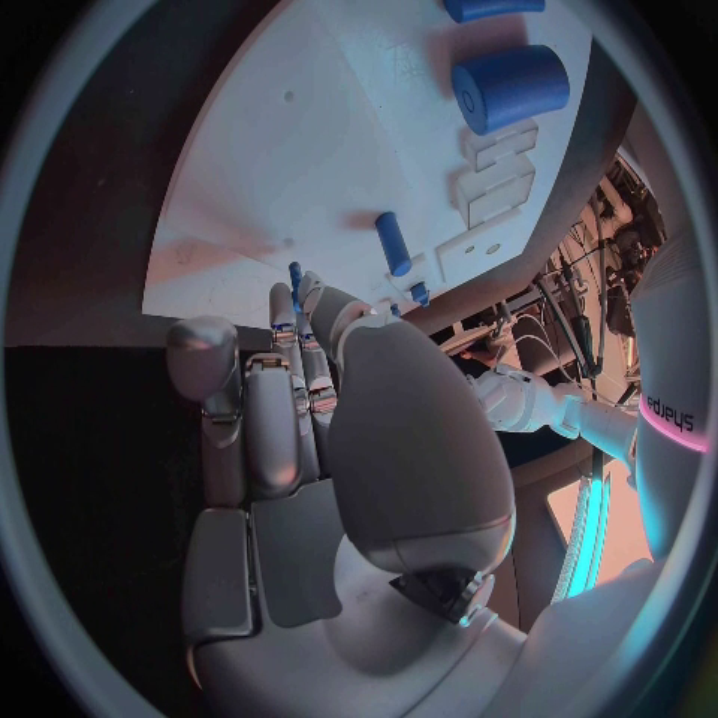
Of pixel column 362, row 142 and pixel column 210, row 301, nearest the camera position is pixel column 362, row 142.
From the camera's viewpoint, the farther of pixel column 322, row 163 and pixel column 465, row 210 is pixel column 465, row 210.
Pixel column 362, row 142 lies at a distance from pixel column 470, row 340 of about 1.764 m.
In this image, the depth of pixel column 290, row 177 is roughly 0.093 m.
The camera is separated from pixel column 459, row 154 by 0.102 m.
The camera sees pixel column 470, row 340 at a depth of 1.543 m.
